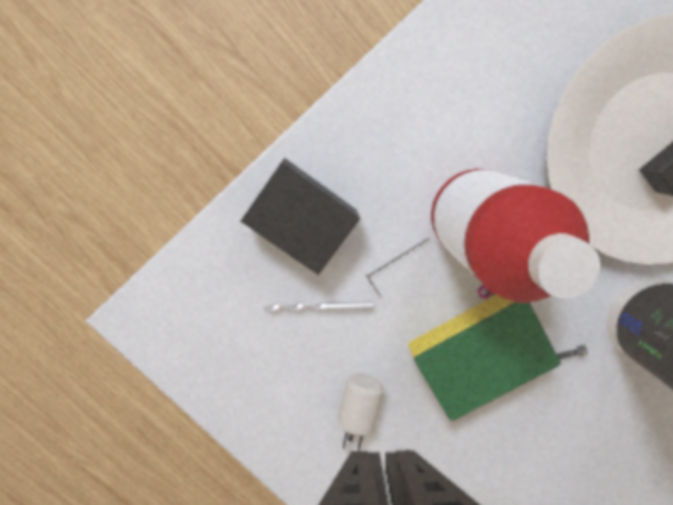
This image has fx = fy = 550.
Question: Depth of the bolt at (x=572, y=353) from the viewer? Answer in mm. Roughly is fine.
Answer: 455 mm

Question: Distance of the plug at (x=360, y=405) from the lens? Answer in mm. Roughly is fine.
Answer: 431 mm

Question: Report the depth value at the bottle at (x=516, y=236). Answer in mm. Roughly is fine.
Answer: 296 mm

